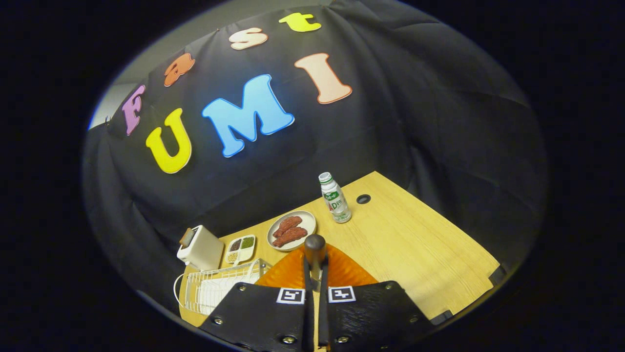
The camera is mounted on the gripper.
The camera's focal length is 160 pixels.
How far apart are the spoon @ (x=315, y=252) and the point at (x=280, y=205) in real space, point to point? Answer in centimetres.

64.9 cm

Between the spoon @ (x=315, y=252) and the point at (x=198, y=250), which is further from where the shot was taken?

the point at (x=198, y=250)

The point at (x=280, y=205) or the point at (x=425, y=230): which one is farther away from the camera?

the point at (x=280, y=205)

Find the distance between the point at (x=264, y=167) and the camera. Answer in centimetres.

64.5 cm

So how far is the point at (x=207, y=144) from the point at (x=319, y=164)? Answer in centimetres.

50.9 cm

What's the depth to the point at (x=319, y=164)? Answer in centimetres.

69.3 cm

Range to the point at (x=207, y=144)? Answer in centimetres.

54.7 cm

